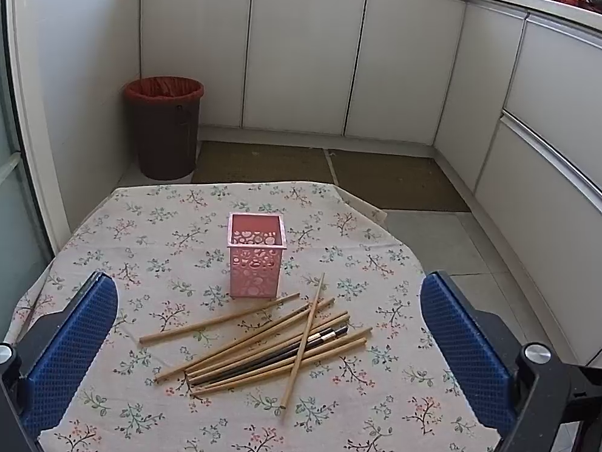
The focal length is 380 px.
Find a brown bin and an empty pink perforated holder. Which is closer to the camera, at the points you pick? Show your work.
Brown bin: at (165, 125), depth ≈ 114.0 cm
Empty pink perforated holder: at (255, 256), depth ≈ 48.2 cm
Compare the depths: 48.2 < 114.0
Closer: empty pink perforated holder
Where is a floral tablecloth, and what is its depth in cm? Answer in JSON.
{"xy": [211, 444], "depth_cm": 32.5}
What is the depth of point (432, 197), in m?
1.30
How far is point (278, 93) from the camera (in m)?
1.39
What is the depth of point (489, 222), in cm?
109.7
